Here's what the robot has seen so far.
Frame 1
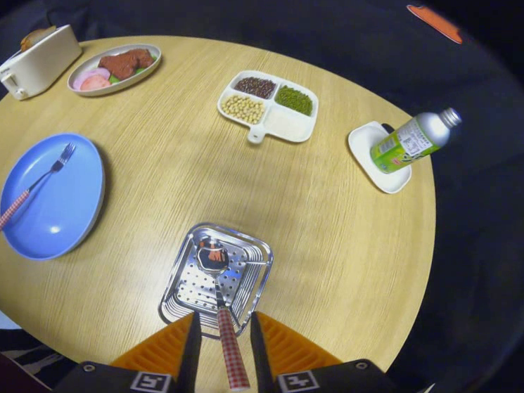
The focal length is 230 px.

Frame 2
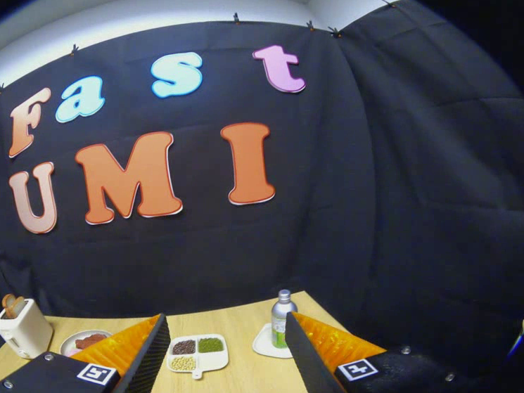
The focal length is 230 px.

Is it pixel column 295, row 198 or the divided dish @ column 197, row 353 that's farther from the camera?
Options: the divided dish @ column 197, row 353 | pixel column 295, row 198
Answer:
pixel column 295, row 198
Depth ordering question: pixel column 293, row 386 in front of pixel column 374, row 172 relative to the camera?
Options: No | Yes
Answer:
Yes
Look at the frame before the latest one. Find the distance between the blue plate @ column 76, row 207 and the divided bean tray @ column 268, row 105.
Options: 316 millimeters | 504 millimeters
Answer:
316 millimeters
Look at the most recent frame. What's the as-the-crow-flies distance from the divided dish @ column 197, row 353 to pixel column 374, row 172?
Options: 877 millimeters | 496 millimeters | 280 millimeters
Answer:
877 millimeters
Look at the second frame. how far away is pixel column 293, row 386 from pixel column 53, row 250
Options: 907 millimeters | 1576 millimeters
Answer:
907 millimeters
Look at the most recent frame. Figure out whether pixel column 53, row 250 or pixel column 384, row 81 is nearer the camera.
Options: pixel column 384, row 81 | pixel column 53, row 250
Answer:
pixel column 53, row 250
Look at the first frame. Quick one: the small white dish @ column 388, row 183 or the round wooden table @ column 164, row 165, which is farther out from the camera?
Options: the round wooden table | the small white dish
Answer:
the small white dish
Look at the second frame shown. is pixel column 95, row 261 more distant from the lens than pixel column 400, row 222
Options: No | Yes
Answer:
No
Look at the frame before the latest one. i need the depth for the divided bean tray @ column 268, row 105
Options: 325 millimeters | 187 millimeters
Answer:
325 millimeters
